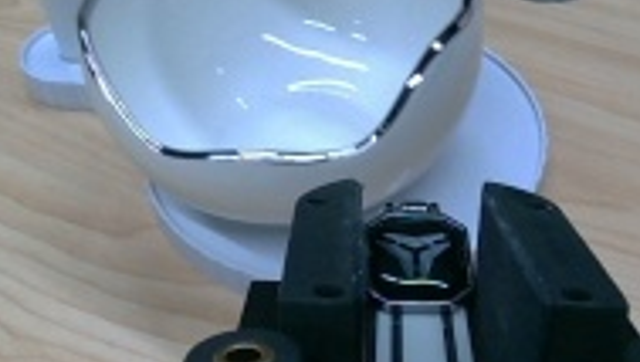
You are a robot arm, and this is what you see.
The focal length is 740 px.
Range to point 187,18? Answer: 11.7 in
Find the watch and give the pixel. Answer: 418,258
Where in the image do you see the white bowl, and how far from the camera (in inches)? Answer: 279,52, 12.1 in
